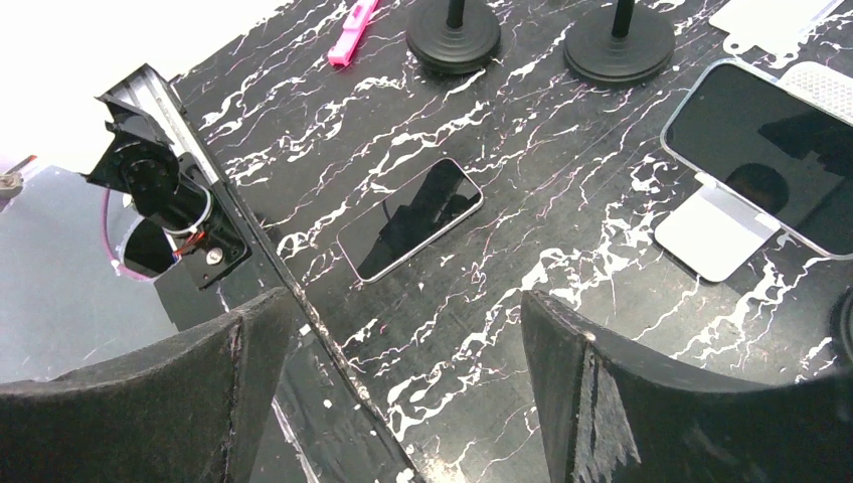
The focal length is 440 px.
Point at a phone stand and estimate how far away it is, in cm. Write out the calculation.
Location: (620, 39)
Edge pixels: (564, 43), (674, 43)
Size in the image = 674 - 564 = 110 px
Real size ≈ 10.9 cm
Distance from the camera = focal length * real size / size in the image = 440 * 10.9 / 110 = 43.6 cm
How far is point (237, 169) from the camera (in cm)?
53.5
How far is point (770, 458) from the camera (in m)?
0.048
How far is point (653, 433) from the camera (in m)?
0.065
